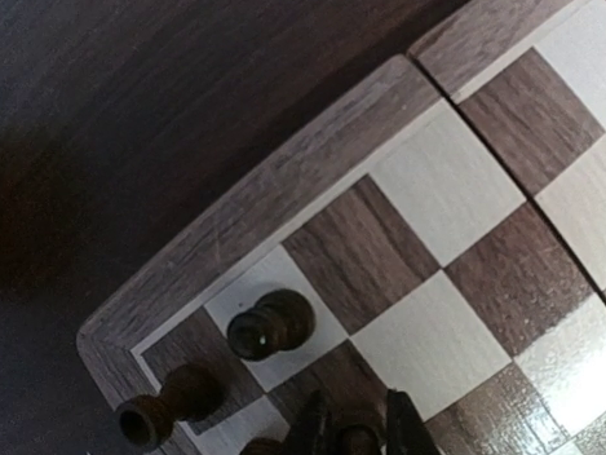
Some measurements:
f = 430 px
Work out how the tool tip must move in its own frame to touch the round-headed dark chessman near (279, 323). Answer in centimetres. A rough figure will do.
You'd move 2 centimetres left, 2 centimetres up and 1 centimetre forward.
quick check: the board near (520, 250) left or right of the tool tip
Easy: right.
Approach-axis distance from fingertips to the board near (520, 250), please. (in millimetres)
Approx. 24 millimetres.
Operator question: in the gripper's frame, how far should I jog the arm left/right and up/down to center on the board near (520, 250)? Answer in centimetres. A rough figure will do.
To center the board near (520, 250) on the tool axis, the gripper moves 4 centimetres right and 3 centimetres up.
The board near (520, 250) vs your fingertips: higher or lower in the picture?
The board near (520, 250) is higher in the picture.
